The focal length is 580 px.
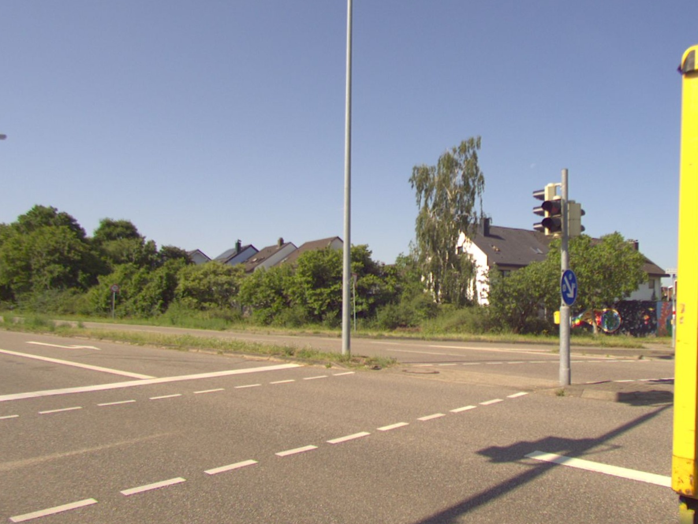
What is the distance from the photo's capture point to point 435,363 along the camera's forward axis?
538 inches

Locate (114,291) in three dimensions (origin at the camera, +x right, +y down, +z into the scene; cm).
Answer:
(-1716, 216, 4373)

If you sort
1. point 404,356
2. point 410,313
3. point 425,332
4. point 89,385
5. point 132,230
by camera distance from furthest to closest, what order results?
1. point 132,230
2. point 410,313
3. point 425,332
4. point 404,356
5. point 89,385

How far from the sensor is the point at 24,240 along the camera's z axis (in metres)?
66.6

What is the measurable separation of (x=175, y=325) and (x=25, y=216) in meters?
43.8

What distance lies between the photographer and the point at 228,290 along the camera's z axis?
44.1m

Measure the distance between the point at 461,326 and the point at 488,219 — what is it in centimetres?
1219

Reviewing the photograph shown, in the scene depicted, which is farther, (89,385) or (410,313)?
(410,313)

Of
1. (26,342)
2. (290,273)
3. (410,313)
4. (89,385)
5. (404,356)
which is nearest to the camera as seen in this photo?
(89,385)

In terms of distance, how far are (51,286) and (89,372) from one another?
183ft

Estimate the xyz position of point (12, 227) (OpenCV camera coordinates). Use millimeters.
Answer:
(-38756, -3707, 69995)

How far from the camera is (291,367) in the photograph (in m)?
11.9

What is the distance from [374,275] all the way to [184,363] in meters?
24.4

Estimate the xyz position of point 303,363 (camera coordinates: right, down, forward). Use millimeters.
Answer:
(-954, 2108, 12297)

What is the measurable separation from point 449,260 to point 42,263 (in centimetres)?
4419

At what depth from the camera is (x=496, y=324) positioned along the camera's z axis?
1144 inches

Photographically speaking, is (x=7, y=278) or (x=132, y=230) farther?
(x=132, y=230)

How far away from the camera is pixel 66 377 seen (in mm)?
10944

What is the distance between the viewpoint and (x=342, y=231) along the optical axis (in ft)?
42.4

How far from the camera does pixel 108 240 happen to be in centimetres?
8070

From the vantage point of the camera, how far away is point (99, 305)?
52238mm

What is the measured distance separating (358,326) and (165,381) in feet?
75.4

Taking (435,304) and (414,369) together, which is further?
(435,304)
